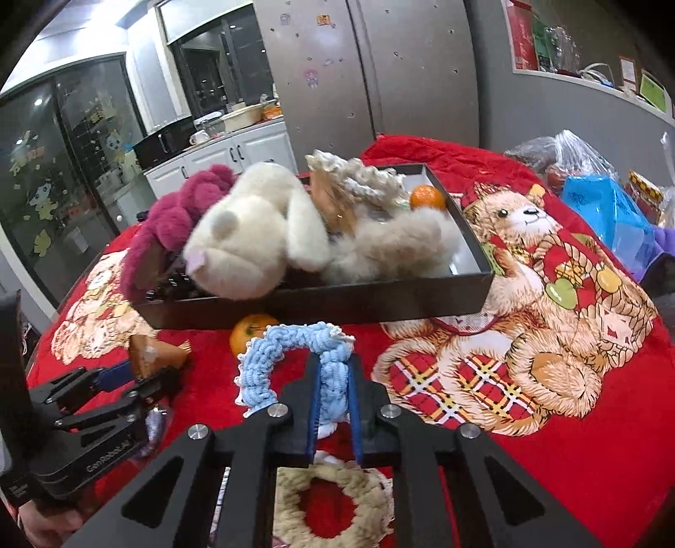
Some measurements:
Using depth, how far is the cream scrunchie at <333, 502> from the spot at pixel <268, 345>? Measure in centimeters. Digits only.
Answer:
9.2
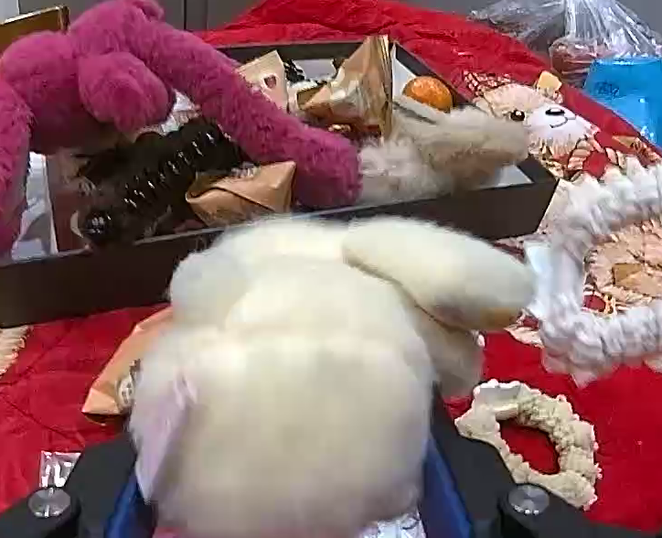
Using depth, how far is the cream scrunchie at <542, 430> from the spot at pixel <97, 367>? Measure in centimeters. Digits only.
Answer:
19.1
